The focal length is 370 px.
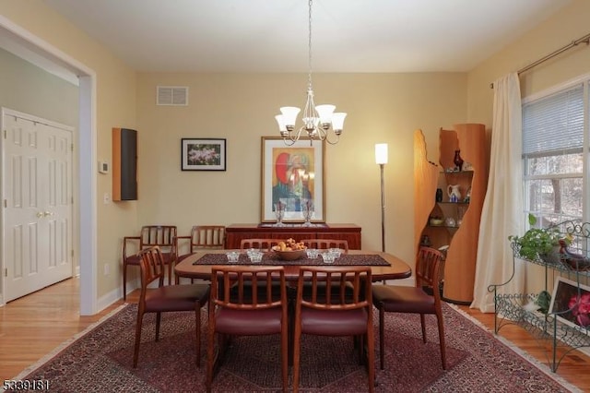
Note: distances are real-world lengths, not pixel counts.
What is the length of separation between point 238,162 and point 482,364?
130 inches

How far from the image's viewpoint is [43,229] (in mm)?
4516

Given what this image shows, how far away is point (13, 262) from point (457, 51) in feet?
17.7

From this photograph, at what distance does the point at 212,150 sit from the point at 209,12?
5.99 ft

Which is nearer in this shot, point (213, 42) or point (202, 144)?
point (213, 42)

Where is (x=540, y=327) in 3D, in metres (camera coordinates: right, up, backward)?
(1.96, -1.05, -2.91)

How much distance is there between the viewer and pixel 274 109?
15.0 feet

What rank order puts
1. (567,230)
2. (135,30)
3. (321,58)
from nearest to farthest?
(567,230)
(135,30)
(321,58)

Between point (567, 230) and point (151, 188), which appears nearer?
point (567, 230)

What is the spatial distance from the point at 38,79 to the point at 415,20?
4337 millimetres

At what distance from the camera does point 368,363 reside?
224 centimetres

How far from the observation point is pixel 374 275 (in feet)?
7.78

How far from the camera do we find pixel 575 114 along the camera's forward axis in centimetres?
295

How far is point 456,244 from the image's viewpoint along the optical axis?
3.94 metres

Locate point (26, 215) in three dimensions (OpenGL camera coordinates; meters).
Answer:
(-3.12, -0.22, -4.25)

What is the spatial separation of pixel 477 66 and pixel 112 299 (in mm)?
4971

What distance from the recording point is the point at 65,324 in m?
3.31

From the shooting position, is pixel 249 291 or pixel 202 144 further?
pixel 202 144

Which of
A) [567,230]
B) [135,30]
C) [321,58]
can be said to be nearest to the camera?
[567,230]

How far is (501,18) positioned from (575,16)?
0.52 metres

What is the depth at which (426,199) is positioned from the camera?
414cm

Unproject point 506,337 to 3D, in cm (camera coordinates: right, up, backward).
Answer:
(178, -119, -308)

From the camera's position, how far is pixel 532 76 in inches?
135
